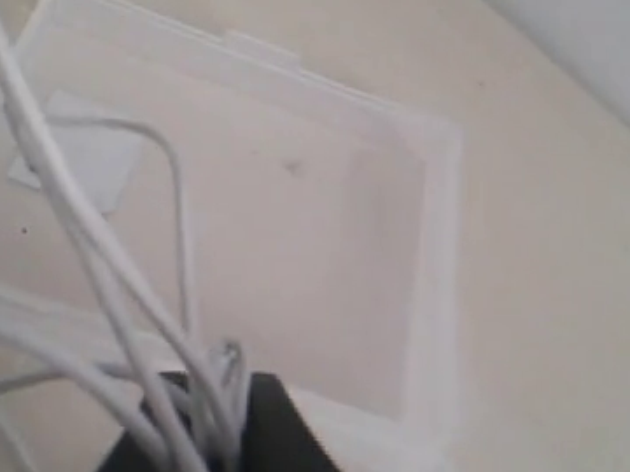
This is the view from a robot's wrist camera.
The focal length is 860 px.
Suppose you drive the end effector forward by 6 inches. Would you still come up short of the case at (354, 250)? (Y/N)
N
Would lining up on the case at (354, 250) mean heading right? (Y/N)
Y
